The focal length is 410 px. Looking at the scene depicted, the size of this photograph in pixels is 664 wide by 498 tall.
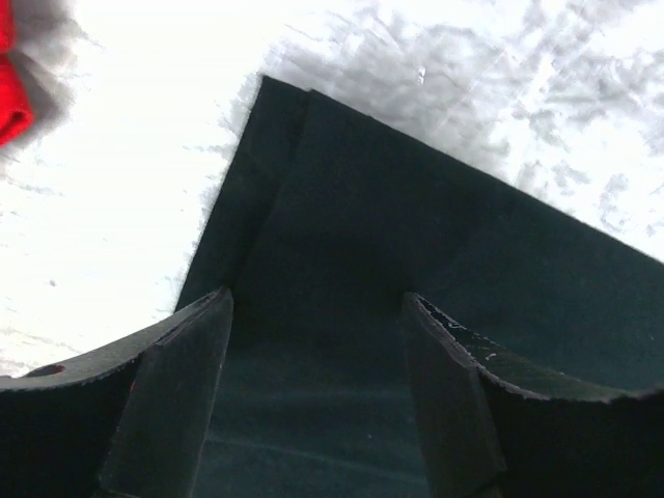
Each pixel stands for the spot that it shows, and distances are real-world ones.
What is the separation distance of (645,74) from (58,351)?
236 millimetres

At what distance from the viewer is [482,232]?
15.0 centimetres

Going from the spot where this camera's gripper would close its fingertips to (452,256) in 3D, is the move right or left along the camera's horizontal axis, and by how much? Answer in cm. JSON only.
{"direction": "right", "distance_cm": 5.2}

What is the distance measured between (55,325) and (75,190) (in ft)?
0.183

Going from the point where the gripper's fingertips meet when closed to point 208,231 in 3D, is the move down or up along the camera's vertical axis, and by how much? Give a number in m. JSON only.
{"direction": "up", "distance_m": 0.025}

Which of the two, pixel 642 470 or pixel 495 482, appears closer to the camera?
pixel 642 470

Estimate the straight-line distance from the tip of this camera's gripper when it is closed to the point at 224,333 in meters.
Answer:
0.034

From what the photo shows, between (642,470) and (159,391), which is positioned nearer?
(642,470)

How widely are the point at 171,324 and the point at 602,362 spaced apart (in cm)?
18.1

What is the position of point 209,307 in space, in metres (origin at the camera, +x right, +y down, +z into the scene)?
(-0.038, 0.017, 0.126)

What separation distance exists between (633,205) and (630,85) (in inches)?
1.75

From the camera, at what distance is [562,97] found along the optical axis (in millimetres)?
136

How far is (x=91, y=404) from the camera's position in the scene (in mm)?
66

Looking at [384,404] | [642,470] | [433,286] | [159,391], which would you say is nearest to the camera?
[642,470]

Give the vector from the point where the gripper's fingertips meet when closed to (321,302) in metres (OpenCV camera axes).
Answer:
(0.002, 0.002, 0.006)

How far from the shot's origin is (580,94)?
136 millimetres

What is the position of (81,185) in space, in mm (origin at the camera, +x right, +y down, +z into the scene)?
(-83, -22, 135)

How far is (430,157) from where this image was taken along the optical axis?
0.139 metres

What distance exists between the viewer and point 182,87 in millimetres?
125

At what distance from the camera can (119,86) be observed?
12.4 cm

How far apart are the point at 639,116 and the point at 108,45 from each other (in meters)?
0.176

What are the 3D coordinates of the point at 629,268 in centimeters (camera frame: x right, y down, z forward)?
(12.0, 0.7, 16.1)

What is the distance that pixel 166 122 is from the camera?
129 mm

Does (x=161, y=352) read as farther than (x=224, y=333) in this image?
No

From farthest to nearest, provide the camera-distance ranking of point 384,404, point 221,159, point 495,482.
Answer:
1. point 384,404
2. point 221,159
3. point 495,482

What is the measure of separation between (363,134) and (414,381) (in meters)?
0.081

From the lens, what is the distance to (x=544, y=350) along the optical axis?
0.172 m
